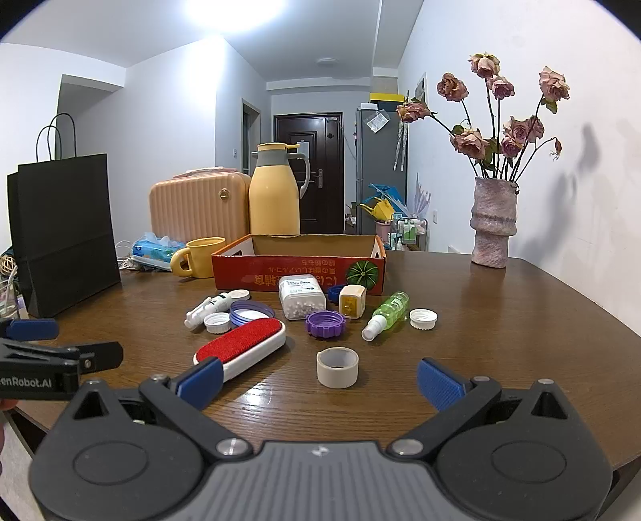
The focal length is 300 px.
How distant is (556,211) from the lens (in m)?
0.623

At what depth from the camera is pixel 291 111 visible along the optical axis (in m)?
4.273

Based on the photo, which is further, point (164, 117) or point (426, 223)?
point (164, 117)

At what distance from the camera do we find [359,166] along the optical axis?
3038mm

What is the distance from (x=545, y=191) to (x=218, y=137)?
2.941 m

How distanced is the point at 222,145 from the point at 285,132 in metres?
2.005

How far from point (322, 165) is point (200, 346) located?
4636 millimetres

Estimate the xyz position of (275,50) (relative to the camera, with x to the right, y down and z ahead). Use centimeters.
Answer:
(-56.6, -296.5, 278.4)

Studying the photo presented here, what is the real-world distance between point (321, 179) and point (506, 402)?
485.9cm

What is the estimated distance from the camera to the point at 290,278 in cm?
48.8

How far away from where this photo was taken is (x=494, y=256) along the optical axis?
27.41 inches

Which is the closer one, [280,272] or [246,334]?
[246,334]

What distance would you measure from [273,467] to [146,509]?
0.026 meters

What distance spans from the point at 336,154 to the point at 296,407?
4752mm

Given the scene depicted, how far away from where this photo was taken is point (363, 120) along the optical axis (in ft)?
9.319

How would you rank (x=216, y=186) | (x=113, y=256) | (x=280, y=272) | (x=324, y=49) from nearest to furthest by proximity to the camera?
1. (x=280, y=272)
2. (x=113, y=256)
3. (x=216, y=186)
4. (x=324, y=49)

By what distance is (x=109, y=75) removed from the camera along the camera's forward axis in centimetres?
208.7

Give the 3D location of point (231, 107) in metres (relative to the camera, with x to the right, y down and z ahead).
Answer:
(-1.039, -2.101, 2.861)

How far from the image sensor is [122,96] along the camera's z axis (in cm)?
242.0

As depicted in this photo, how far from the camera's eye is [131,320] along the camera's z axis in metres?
0.434

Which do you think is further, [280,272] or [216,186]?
[216,186]

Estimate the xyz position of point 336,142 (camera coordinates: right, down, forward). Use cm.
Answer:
(23.6, -234.8, 437.1)

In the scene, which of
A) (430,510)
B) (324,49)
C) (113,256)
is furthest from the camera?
(324,49)
